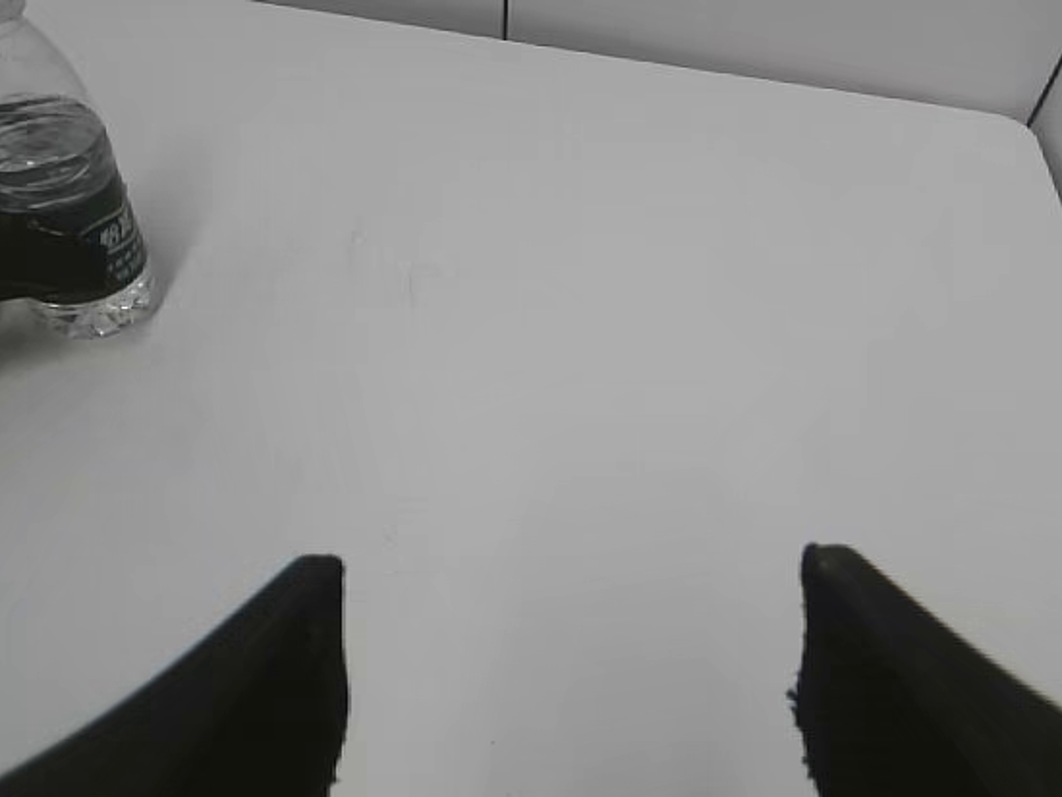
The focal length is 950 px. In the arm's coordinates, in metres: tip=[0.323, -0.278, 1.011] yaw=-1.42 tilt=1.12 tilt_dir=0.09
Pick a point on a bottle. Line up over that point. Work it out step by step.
Bottle: at (53, 193)
Spot straight below the gripper: below the image
Error right in the image ≈ -0.196 m
Error up in the image ≈ 0.279 m
Image right, in the arm's axes = (cos(yaw), sin(yaw)) = (cos(-1.42), sin(-1.42)) = (0.150, -0.989)
Image up, in the arm's axes = (-sin(yaw), cos(yaw)) = (0.989, 0.150)
Move = error right · image right + error up · image up = -0.196 · (0.150, -0.989) + 0.279 · (0.989, 0.150) = (0.247, 0.236) m
Target = tip + move = (0.323, -0.278) + (0.247, 0.236) = (0.570, -0.042) m
Distance to move = √(0.247² + 0.236²) = 0.342 m
Already lined up (within 0.02 m)? 0.342 ≥ 0.02, so no
